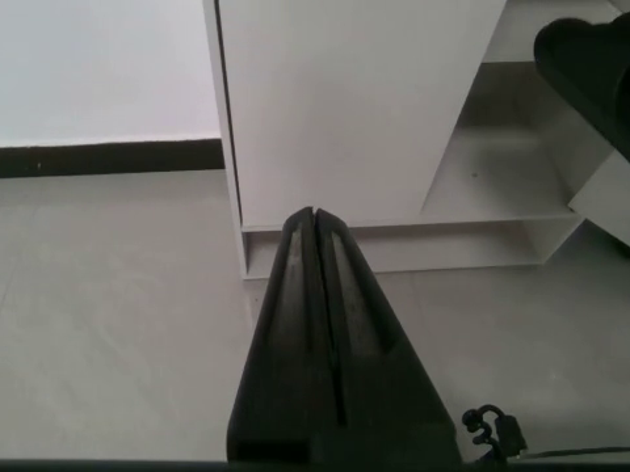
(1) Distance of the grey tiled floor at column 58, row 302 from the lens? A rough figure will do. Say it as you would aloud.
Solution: Five hundred thirty millimetres.
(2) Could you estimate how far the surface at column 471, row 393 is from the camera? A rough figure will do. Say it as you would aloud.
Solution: Five hundred twenty-three millimetres.
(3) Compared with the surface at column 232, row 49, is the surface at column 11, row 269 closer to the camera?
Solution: No.
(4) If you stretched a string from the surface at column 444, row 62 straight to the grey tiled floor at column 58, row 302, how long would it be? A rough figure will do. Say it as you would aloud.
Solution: Five hundred twenty-six millimetres.
